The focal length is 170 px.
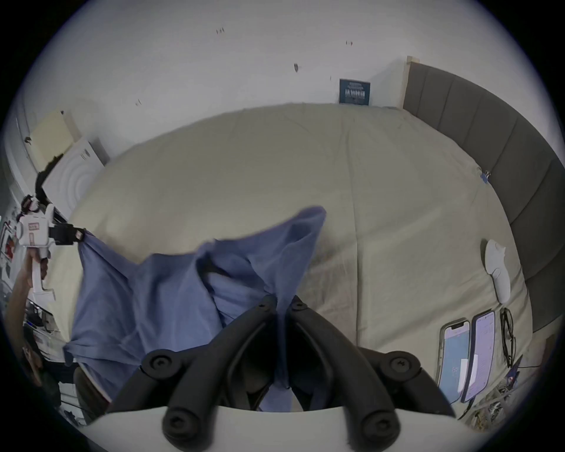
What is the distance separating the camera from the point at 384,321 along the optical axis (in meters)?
0.161

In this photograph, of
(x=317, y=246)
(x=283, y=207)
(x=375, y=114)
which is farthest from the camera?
(x=375, y=114)

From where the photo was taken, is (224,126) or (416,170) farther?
(224,126)

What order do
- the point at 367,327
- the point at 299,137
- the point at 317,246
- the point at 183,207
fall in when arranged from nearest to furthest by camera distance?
the point at 367,327
the point at 317,246
the point at 183,207
the point at 299,137

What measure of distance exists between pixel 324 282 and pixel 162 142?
1.018m

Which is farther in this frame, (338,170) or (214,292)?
(338,170)

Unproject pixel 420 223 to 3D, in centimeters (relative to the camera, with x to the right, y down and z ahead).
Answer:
(23.6, -0.4, 22.2)

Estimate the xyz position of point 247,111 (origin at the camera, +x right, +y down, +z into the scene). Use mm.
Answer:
(-175, -580, 706)

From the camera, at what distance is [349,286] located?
19.4 cm

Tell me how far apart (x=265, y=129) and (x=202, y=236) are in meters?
0.418

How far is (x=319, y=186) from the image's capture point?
29.9cm

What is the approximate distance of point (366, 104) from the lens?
693 millimetres

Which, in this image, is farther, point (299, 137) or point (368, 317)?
point (299, 137)

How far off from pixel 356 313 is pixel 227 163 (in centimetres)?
41.7

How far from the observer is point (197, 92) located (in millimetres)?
632

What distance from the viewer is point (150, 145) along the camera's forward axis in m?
0.754

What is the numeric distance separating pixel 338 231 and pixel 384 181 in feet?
0.529

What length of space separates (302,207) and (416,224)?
0.666ft

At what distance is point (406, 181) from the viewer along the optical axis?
10.97 inches

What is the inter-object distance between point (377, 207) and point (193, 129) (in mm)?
910

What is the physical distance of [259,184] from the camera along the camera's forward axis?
0.324 meters

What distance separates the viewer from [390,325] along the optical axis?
6.11 inches

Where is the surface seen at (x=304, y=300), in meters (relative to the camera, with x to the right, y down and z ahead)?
(0.027, 0.092, 0.193)
